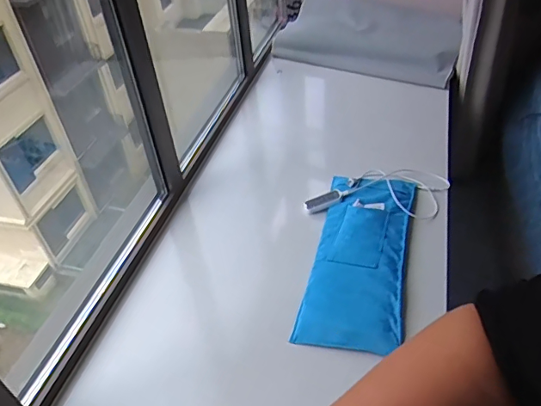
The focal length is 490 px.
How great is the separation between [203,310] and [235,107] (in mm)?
990

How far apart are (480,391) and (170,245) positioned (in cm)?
161.4

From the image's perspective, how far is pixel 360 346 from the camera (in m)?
1.121

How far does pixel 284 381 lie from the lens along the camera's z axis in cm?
211.6

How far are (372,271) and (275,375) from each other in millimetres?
1050

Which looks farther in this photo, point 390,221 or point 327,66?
point 327,66

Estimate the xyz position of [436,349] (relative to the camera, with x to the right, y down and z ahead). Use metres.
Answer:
(0.127, 0.113, 0.365)

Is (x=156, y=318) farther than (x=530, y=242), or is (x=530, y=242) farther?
(x=156, y=318)

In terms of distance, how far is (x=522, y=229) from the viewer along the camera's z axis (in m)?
1.725

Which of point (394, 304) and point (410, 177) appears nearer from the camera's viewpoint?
point (394, 304)

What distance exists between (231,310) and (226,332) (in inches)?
3.71

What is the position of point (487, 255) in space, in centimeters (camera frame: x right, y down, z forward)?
(78.6, 18.9, 171.9)

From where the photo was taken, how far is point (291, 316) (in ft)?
7.062

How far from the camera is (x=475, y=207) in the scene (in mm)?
1929

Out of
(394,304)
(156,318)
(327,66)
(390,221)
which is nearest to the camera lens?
(394,304)

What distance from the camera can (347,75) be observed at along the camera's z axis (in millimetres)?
2372

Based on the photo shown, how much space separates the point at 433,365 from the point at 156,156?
129.8cm

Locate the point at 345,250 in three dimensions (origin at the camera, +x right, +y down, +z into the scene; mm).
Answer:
(208, 133, 1338)

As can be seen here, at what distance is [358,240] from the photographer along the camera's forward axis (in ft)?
4.464

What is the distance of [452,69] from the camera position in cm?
216.1

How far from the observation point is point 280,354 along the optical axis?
2.119m

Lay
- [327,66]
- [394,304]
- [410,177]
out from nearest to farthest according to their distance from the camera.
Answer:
[394,304]
[410,177]
[327,66]

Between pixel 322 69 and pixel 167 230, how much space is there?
3.903 feet
